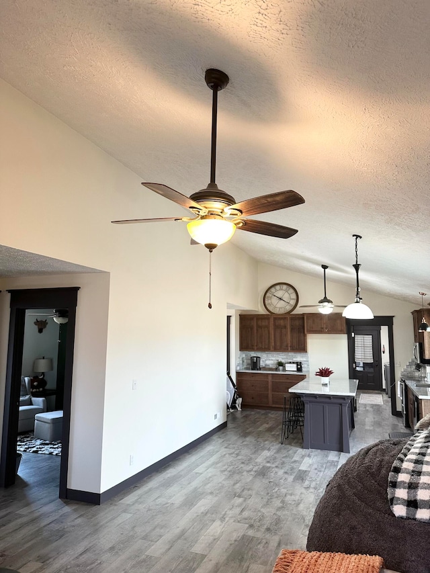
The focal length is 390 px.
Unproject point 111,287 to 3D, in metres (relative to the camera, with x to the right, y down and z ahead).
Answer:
(-1.09, 0.01, 4.11)

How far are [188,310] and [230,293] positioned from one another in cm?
183

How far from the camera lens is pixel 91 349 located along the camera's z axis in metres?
4.07

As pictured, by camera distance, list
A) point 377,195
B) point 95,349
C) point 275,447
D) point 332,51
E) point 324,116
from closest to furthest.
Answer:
point 332,51, point 324,116, point 377,195, point 95,349, point 275,447

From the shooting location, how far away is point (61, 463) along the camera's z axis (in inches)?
156

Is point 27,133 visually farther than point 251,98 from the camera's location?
Yes

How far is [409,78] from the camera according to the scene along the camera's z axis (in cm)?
168

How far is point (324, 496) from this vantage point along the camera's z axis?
2211 millimetres

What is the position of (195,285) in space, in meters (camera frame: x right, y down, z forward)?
(-0.31, -0.02, 6.05)

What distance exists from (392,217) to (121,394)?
3.18m

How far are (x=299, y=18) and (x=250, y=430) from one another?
21.3 feet

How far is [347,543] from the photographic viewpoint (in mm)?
1828

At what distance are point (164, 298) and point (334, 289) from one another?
5.15 metres

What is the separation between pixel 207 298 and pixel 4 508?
3.83m

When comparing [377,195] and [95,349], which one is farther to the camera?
[95,349]

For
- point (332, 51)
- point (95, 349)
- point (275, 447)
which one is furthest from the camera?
point (275, 447)

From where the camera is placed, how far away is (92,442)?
393cm

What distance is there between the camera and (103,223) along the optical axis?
4016mm

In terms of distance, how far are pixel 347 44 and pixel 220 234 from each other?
1.03 m

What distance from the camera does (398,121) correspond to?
198cm

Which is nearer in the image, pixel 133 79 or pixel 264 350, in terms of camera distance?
pixel 133 79

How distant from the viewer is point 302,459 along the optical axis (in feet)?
17.5

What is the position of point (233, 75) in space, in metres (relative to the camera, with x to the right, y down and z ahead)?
(0.10, -1.12, 2.08)
